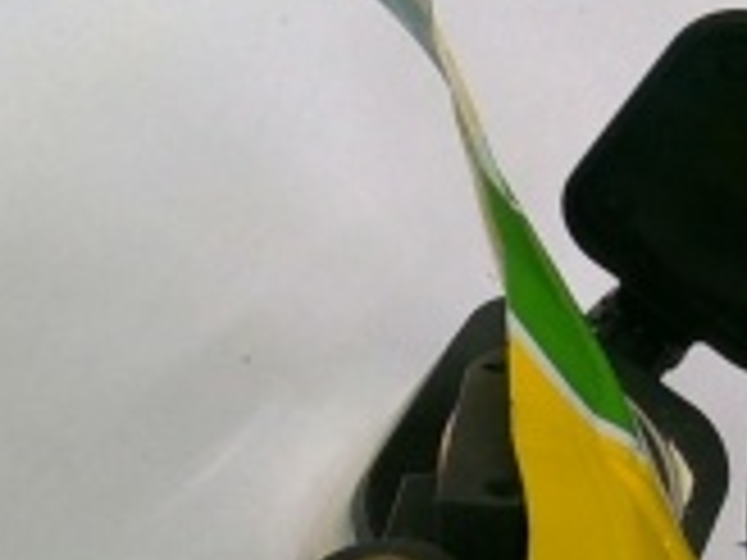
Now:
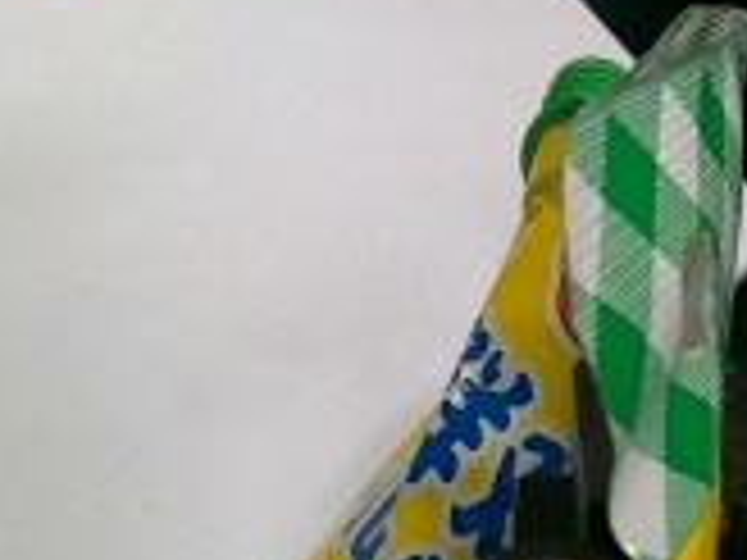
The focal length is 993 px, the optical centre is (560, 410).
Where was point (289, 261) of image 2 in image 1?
[47, 156]
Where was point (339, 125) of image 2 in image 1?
out of view
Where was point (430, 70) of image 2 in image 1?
out of view
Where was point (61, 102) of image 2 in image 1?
out of view
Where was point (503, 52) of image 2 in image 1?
out of view
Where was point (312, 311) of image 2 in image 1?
[80, 223]
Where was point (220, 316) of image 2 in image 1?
out of view
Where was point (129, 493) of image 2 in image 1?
out of view
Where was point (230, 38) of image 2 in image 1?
out of view
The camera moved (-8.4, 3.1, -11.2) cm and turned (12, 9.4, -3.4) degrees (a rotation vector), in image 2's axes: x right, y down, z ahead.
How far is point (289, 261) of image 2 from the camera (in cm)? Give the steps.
Match in image 1: (47, 156)
Lens distortion: small
Without the rotation = (47, 156) rotated by (-12, -9.4, 3.4) degrees = (-145, 318)
Shift in x = -145 - 289 = -434 px
Pixels from centre = -145 - 560 = -705 px
Depth = (focal length * move right - pixels from centre * move ahead) / shift = (993 * (-8.4) - (-705) * (-11.2)) / (-434) = (-8341.2 - 7896) / (-434) = -16237.2 / (-434) = 37.4 cm
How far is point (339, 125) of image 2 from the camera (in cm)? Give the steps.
Match in image 1: out of view, so can't triangulate
Depth ≈ 42.4 cm
